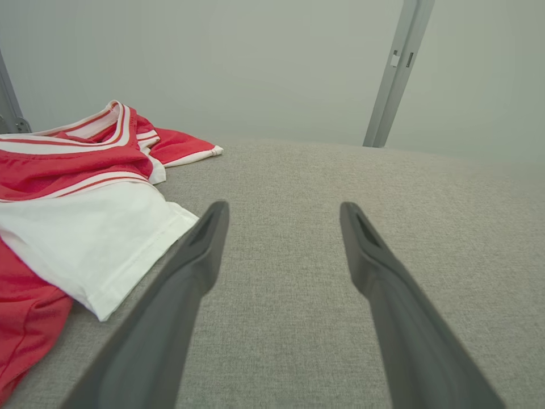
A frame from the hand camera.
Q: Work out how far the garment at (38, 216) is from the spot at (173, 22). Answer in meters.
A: 0.532
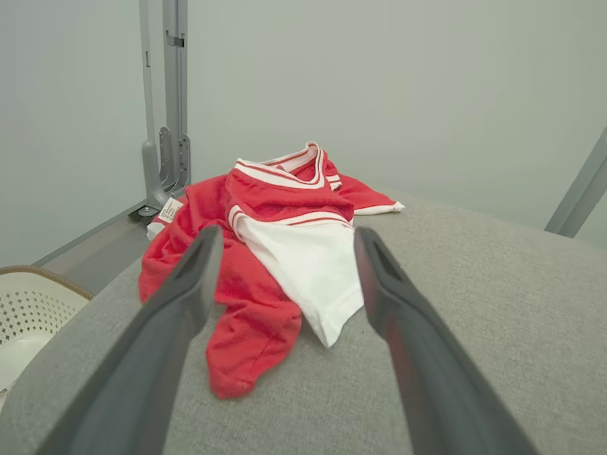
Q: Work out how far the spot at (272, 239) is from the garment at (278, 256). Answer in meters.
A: 0.019
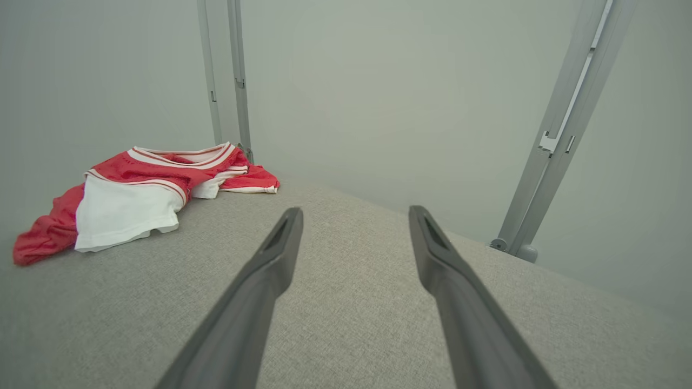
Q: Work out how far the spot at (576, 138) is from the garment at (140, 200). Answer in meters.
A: 0.708
